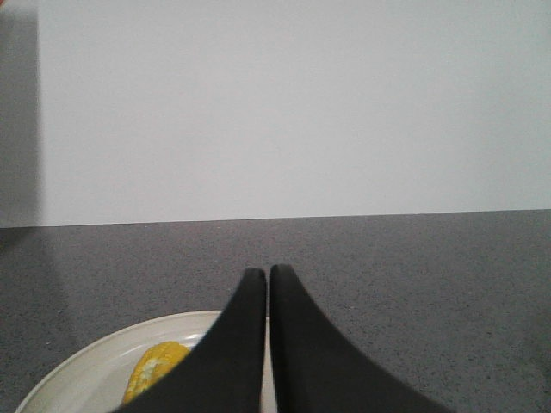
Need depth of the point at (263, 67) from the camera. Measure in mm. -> About 606 millimeters.
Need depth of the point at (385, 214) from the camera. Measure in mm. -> About 664 millimeters.
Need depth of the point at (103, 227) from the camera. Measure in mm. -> About 628 millimeters.
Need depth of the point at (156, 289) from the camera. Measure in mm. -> About 442 millimeters.
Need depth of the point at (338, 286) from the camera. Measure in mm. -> About 444 millimeters.
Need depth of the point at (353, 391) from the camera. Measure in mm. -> About 62 millimeters.
